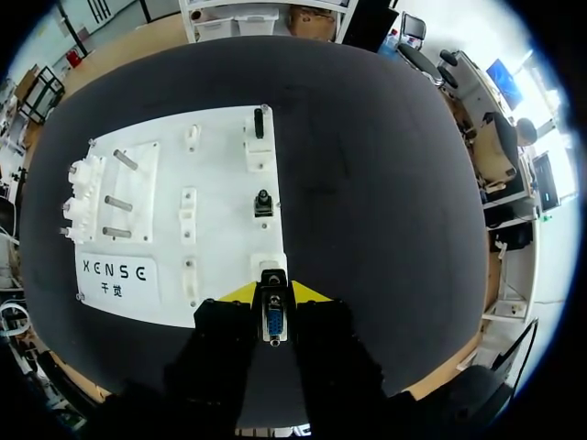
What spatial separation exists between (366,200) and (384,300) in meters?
0.126

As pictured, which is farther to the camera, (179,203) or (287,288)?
(179,203)

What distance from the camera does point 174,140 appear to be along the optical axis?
0.641 ft

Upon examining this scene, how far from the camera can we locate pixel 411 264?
0.689 ft

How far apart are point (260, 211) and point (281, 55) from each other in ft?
0.926

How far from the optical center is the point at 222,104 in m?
0.219

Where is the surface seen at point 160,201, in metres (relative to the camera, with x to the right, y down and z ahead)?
(-0.132, -0.014, 0.181)

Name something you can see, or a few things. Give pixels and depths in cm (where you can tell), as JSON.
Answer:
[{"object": "white socket block", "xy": [268, 264]}, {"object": "multi-pin plug", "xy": [273, 322], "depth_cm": 9.9}]

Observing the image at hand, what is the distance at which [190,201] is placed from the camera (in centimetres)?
18.4

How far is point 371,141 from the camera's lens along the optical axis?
0.234 m

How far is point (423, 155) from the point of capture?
0.246 metres

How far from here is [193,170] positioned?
0.192 m

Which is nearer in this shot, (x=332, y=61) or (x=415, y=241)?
(x=415, y=241)

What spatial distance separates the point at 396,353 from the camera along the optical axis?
7.32 inches

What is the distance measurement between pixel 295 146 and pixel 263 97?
8.8 cm

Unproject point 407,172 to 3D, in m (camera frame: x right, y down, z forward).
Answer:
(0.180, -0.060, 0.234)

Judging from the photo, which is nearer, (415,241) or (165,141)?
(165,141)

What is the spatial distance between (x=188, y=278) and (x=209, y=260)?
30mm
